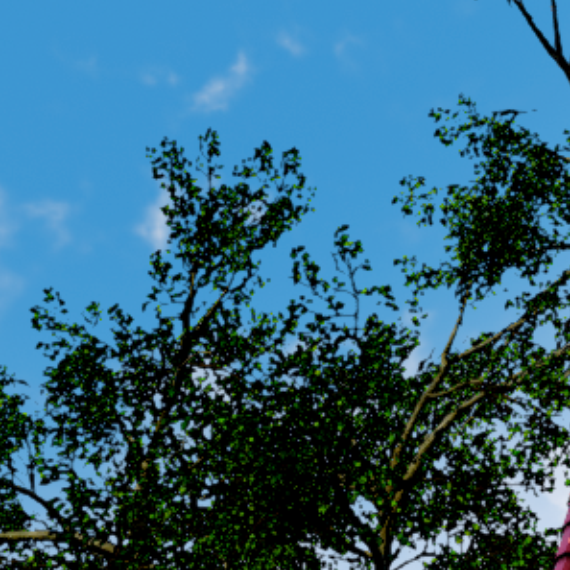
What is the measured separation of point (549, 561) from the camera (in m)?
12.2

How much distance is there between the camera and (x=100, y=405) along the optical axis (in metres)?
16.8

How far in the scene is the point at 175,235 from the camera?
682 inches

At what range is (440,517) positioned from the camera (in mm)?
18698
